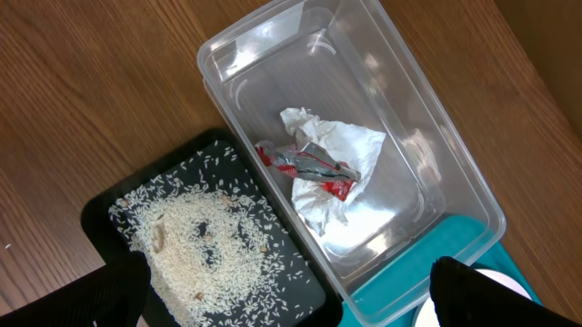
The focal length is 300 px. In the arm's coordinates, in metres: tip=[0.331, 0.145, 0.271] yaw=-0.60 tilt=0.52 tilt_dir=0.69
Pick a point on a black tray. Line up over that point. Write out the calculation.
Black tray: at (100, 228)
Where the gripper would land: (255, 200)
Gap right in the picture ≈ -0.177 m
Gap up in the picture ≈ -0.033 m
Picture right, in the arm's axes = (cos(yaw), sin(yaw)) = (cos(-0.60), sin(-0.60)) = (0.825, -0.565)
Picture up, in the arm's axes = (-sin(yaw), cos(yaw)) = (0.565, 0.825)
Move = gap right × picture right + gap up × picture up = -0.177 × (0.825, -0.565) + (-0.033) × (0.565, 0.825) = (-0.165, 0.073) m
New position = tip + move = (0.331, 0.145) + (-0.165, 0.073) = (0.166, 0.218) m
Distance to move = √((-0.165)² + 0.073²) = 0.180 m
Lined up to begin with (within 0.02 m)? 0.180 ≥ 0.02, so no
